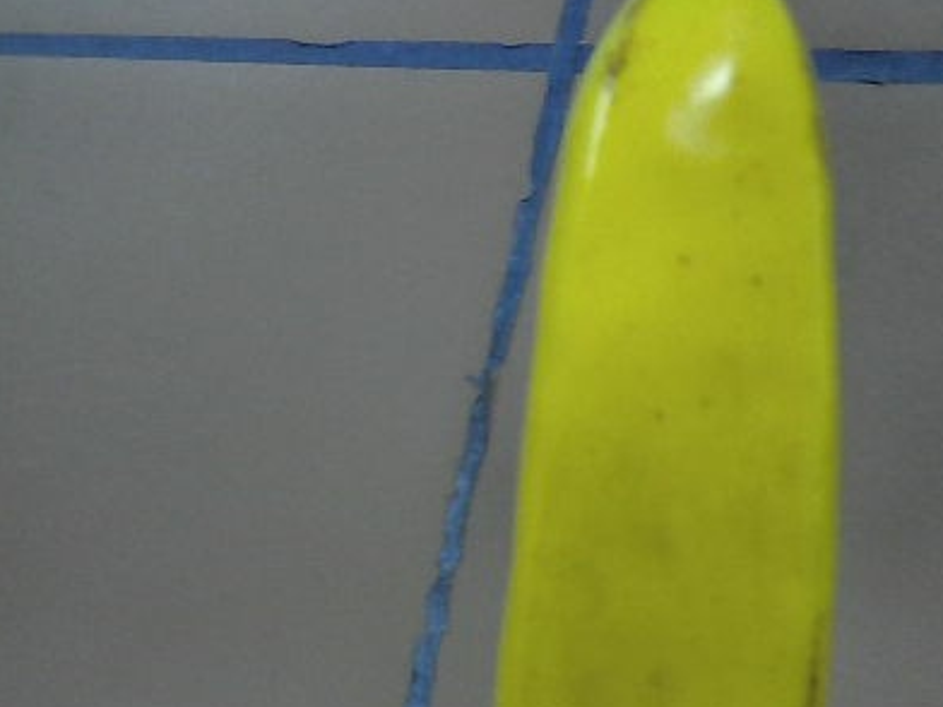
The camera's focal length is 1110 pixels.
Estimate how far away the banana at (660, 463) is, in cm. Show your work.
True size ≈ 3.2 cm
Edge pixels: (523, 453), (835, 478)
Size in pixels = √((835 − 523)² + (478 − 453)²) = 313 px
Distance = focal length × true size / size in pixels = 1110 × 3.2 / 313 = 11.3 cm
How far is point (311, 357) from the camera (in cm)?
38.1
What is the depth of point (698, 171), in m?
0.111
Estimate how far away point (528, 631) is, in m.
0.115
